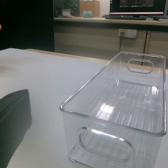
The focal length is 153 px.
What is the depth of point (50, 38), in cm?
146.0
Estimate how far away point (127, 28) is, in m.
1.125
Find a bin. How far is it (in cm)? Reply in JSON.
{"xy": [117, 101], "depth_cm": 29.8}
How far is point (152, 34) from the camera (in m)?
1.423
